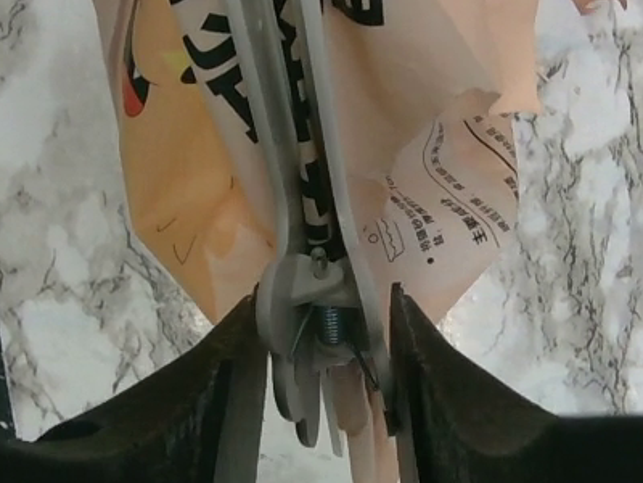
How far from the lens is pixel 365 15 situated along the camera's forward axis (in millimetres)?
108

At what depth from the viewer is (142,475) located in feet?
0.215

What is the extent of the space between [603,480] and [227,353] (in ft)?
0.262

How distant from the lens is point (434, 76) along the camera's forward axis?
0.113 meters

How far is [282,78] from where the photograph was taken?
11.2 centimetres

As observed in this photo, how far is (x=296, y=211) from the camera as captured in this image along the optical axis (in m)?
0.123

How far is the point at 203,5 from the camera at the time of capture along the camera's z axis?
0.109 metres

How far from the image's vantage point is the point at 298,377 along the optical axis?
13.2cm

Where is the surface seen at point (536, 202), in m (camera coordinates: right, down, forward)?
(0.090, -0.017, 0.261)

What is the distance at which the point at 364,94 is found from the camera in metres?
0.118

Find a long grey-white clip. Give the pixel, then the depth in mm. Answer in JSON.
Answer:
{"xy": [267, 94], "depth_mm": 110}

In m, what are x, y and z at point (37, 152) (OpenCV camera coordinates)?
(-0.118, -0.037, 0.267)

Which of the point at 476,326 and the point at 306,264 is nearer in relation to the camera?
the point at 306,264

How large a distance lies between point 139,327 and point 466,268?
6.36 inches

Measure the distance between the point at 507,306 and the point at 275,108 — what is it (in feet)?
0.620

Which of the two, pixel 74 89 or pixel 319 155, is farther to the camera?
pixel 74 89

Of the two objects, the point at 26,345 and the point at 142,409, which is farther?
the point at 26,345

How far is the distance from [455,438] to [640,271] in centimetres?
23.2
